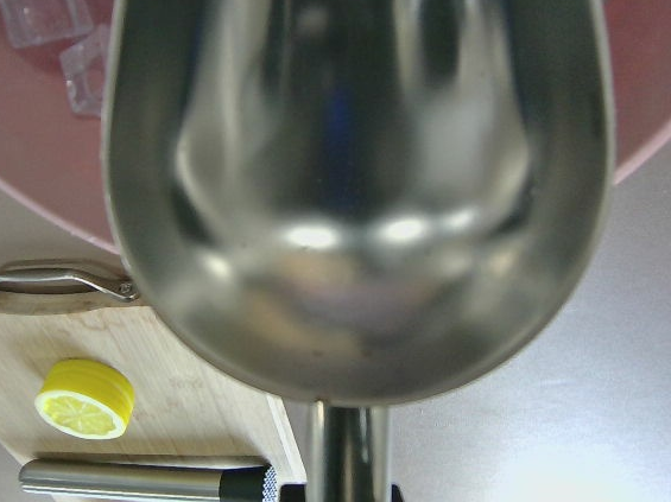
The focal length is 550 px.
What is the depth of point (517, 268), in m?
0.12
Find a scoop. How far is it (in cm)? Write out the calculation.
Pixel: (358, 148)
Opposite edges: (112, 217), (600, 216)
Span in the image = sqrt((600 - 112)**2 + (217 - 216)**2) = 488 px
Physical span ~ 10.7 cm
Depth = focal length * physical span / span in the image = 550 * 10.7 / 488 = 12.1 cm
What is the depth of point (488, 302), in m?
0.12
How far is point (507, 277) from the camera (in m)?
0.12
